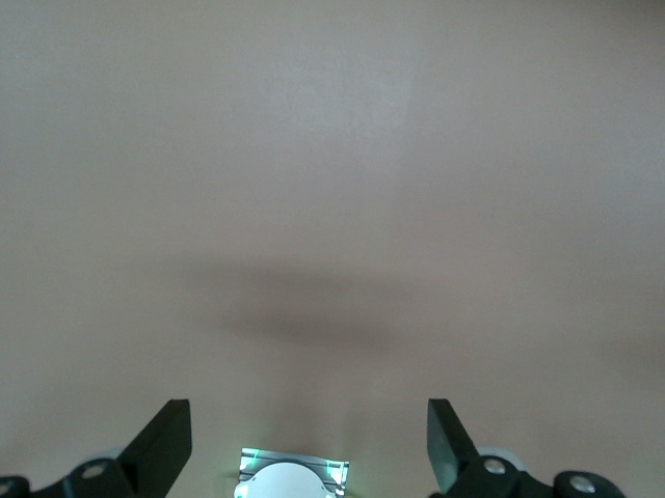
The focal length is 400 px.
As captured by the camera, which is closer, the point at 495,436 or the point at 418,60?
the point at 418,60

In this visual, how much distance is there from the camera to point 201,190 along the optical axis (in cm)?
62.1

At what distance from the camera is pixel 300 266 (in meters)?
0.648

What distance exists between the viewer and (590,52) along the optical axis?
0.584 metres

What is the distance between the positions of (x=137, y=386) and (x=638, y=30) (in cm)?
96.1

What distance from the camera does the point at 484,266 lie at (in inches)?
25.63

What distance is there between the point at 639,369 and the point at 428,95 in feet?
1.941

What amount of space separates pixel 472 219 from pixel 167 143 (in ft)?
1.587

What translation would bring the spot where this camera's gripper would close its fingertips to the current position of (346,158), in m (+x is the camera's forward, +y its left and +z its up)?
(0.449, -0.027, 0.207)

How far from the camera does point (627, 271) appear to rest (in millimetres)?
654

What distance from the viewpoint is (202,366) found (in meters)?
0.683

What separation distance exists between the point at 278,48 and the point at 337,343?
0.467 metres

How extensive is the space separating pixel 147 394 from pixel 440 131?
0.653m

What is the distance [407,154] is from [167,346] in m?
0.502

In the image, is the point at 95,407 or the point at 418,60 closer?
the point at 418,60

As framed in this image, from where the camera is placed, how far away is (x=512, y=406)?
2.306 ft

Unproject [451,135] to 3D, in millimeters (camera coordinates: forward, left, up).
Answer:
(607, -175, 179)

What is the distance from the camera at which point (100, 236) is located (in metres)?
0.634

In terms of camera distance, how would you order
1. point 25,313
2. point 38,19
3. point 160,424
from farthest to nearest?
point 25,313 → point 38,19 → point 160,424

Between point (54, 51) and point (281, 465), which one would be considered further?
point (281, 465)

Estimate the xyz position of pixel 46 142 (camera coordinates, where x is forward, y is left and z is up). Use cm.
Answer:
(60.4, 43.8, 16.8)

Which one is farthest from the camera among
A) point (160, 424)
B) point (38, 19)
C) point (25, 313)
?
point (25, 313)

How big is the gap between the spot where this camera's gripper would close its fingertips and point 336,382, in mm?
550

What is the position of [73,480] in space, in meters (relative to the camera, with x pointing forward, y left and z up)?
(0.100, 0.066, -0.057)

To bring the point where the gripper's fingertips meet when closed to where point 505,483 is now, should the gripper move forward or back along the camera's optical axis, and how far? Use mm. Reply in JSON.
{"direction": "back", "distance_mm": 67}

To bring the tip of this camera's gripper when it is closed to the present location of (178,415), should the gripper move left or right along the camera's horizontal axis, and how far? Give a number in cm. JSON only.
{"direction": "left", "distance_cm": 4.4}

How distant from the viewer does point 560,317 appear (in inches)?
26.38
